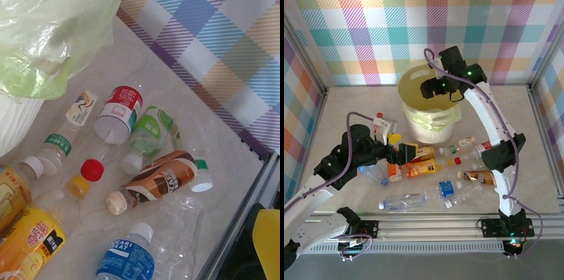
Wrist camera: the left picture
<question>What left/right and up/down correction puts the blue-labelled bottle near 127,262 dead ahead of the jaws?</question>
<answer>right: 0.9 inches, then down: 8.8 inches</answer>
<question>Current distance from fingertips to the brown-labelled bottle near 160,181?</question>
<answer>14.1 inches</answer>
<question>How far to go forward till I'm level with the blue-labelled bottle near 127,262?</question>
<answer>6.1 inches</answer>
